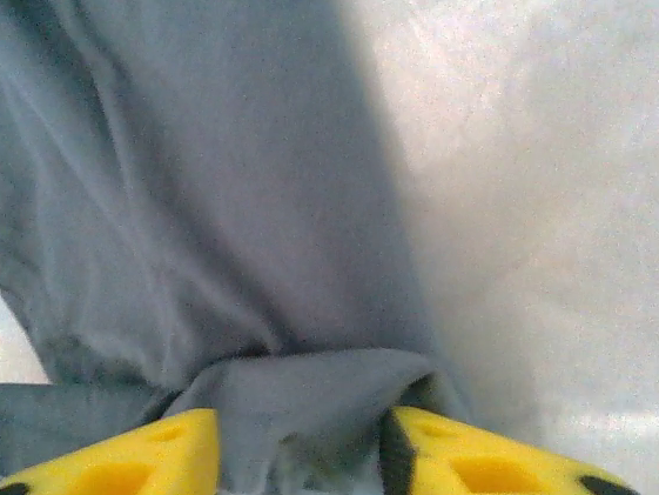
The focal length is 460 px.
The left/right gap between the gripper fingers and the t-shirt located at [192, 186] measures 3.5 cm to the left.
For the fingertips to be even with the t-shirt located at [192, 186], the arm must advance 8.1 cm.
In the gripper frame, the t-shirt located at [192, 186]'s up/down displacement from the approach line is 2.6 cm up.
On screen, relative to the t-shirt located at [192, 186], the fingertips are lower.
